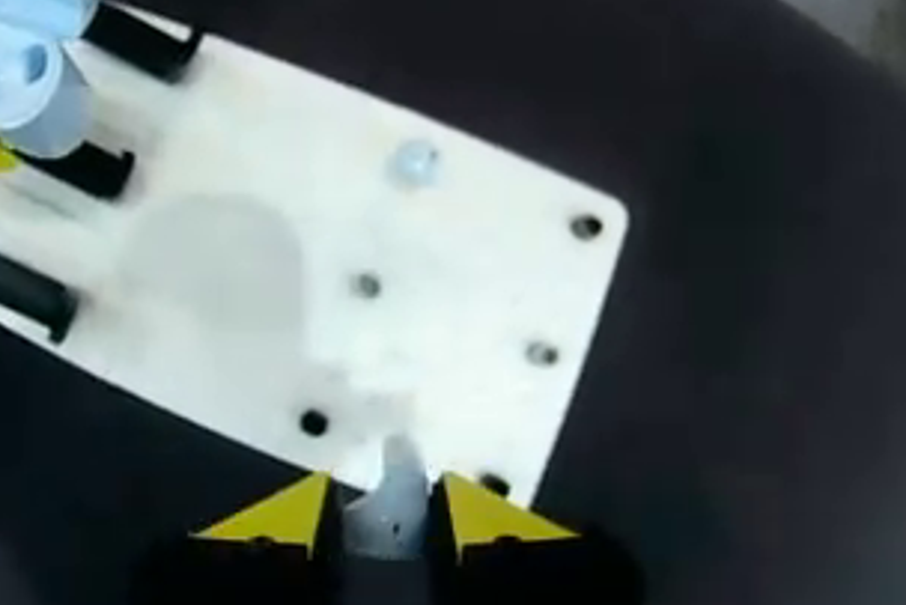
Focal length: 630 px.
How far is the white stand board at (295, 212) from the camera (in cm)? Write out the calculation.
Actual size ~ 15.6 cm
Endpoints: (214, 426), (344, 87)
Size in the image = sqrt((344 - 214)**2 + (426 - 87)**2) = 363 px
Depth = focal length * actual size / size in the image = 630 * 15.6 / 363 = 27.1 cm
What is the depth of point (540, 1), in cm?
29.5
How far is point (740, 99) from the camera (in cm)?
30.1
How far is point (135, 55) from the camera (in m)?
0.24
